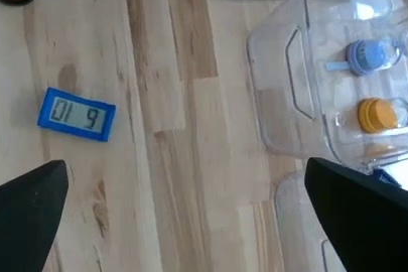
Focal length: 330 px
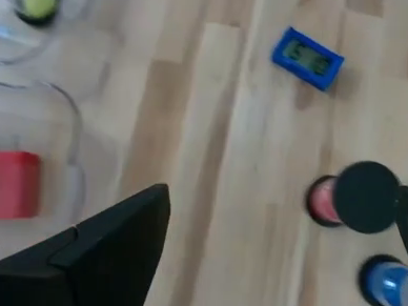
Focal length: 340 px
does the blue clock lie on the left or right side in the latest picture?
right
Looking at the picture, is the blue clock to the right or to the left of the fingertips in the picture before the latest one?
left
